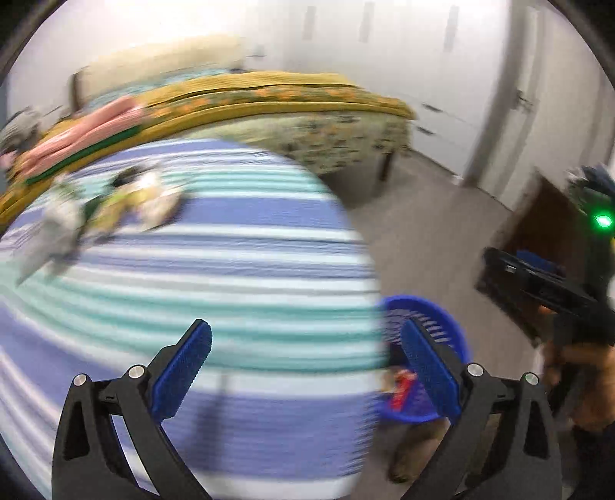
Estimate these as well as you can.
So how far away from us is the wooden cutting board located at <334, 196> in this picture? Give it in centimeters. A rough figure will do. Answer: I can't see the wooden cutting board here.
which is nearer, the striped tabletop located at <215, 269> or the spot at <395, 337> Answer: the striped tabletop located at <215, 269>
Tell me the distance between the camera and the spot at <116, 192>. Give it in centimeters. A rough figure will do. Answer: 21 centimetres
